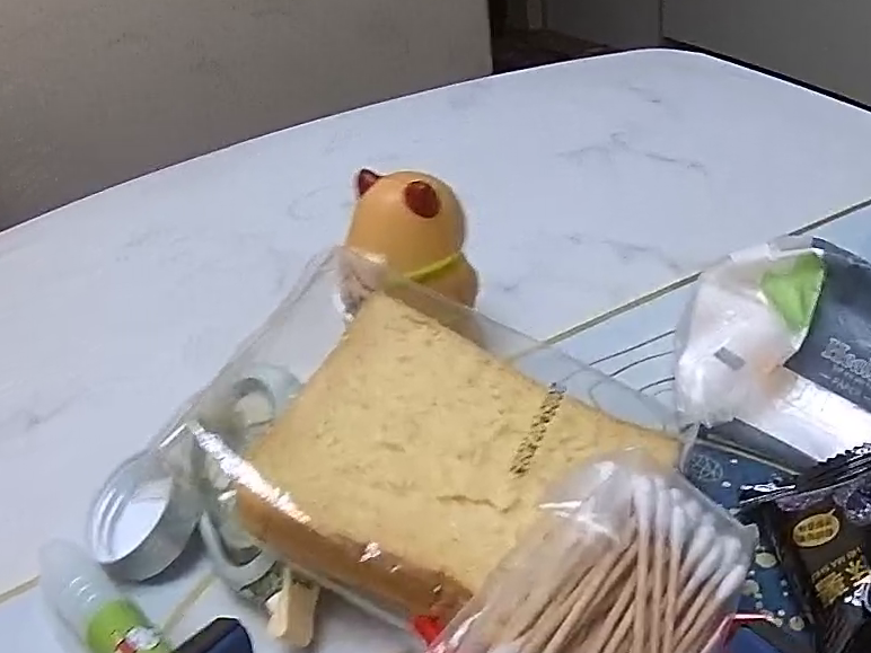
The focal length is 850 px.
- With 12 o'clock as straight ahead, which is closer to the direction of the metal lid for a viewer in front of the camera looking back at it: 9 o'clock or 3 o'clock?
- 3 o'clock.
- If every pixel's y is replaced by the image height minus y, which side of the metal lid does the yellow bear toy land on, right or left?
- Right.
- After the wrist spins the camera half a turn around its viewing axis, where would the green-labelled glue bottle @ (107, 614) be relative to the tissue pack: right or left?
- Right.
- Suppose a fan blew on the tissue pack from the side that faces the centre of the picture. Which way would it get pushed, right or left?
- Right.
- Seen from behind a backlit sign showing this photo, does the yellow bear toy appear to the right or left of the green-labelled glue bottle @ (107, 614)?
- Left.
